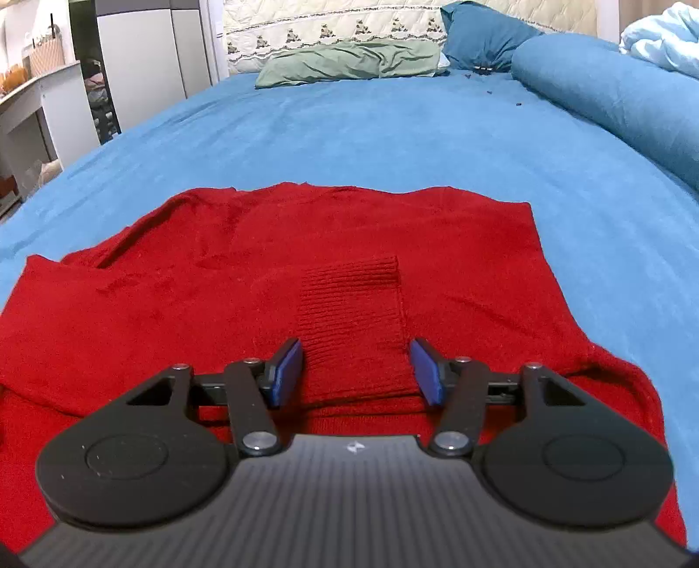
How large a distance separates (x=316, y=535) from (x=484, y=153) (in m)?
0.42

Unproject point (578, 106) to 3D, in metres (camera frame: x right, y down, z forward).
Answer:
(0.461, -0.358, 0.483)

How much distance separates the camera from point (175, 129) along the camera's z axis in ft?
2.06

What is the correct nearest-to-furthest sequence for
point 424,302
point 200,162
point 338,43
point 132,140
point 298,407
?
point 298,407 < point 424,302 < point 200,162 < point 132,140 < point 338,43

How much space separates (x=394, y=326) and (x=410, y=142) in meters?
0.35

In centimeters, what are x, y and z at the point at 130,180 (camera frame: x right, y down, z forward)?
(-36.0, -15.6, 40.4)

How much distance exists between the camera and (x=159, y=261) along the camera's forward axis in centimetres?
20.2

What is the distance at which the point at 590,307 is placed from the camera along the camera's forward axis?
167 mm

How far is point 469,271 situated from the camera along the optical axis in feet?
0.56

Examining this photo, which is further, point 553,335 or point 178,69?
point 178,69

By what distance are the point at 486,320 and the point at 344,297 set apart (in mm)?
69

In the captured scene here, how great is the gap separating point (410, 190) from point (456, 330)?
0.19 metres

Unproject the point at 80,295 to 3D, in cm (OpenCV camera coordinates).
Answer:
(-19.5, 1.2, 16.5)

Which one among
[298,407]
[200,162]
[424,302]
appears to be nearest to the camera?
[298,407]

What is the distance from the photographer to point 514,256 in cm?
17.8

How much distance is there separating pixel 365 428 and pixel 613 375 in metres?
0.12

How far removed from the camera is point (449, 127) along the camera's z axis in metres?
0.46

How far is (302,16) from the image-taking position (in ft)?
3.22

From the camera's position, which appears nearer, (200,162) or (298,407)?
(298,407)

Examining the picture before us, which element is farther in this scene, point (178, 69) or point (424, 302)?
point (178, 69)

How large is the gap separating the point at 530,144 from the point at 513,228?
30.7 centimetres

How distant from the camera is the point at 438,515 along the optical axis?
4.0 centimetres

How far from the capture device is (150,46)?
85.9 centimetres
